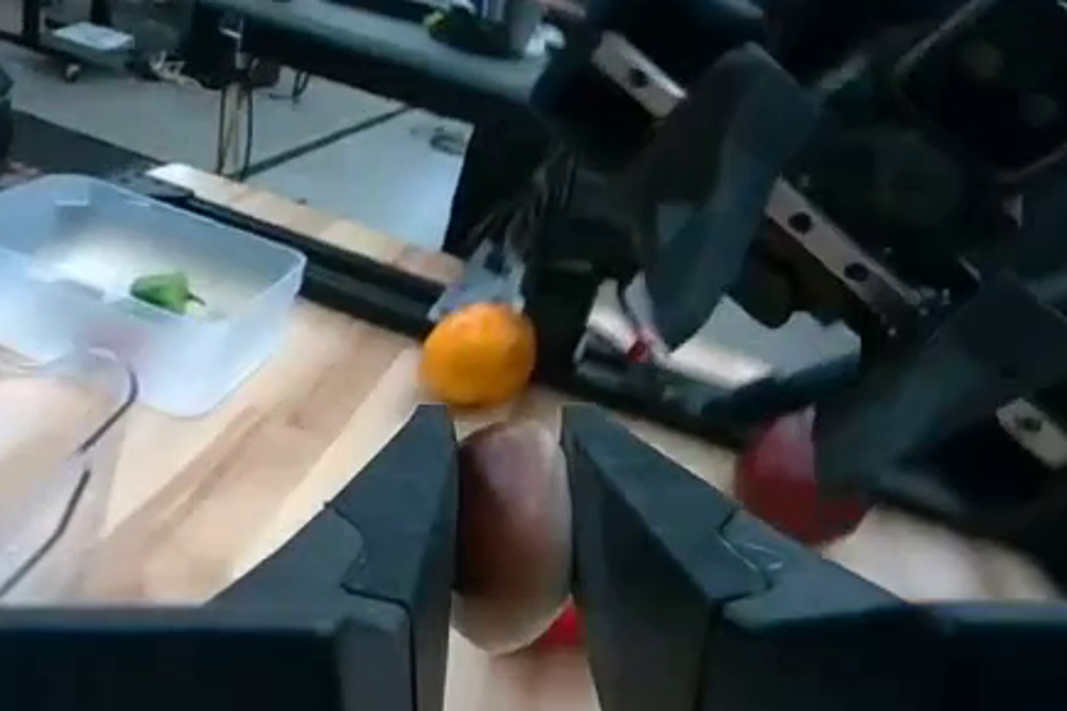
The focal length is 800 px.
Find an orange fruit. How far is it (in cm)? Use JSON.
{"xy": [481, 344], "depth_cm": 50.1}
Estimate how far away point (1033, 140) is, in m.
0.188
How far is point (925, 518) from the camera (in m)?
0.538
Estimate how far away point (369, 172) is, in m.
3.681
